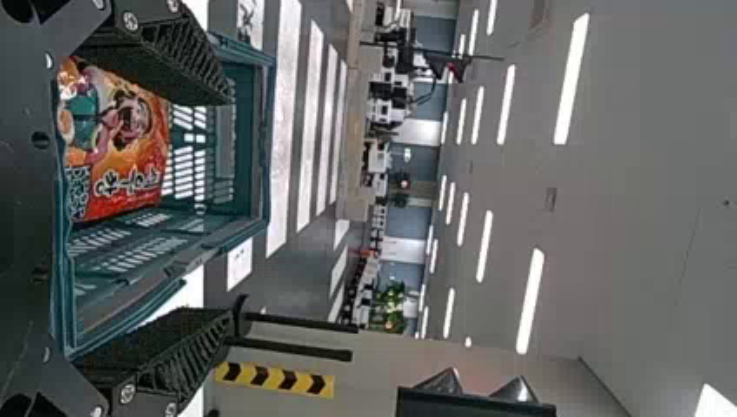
Of pixel [456, 188] and the orange bag at [122, 145], the one with the larger depth is pixel [456, 188].
The range from the camera to the crate at [261, 138] is 0.45 m.
Relative to the camera, pixel [145, 131] sits at a depth of 0.39 m.
Looking through the camera, pixel [475, 230] is about 7.42 m away.
The depth of pixel [308, 226] is 4.72 m.
The distance from pixel [308, 226] to the orange bag at [122, 145] is 4.41 m.
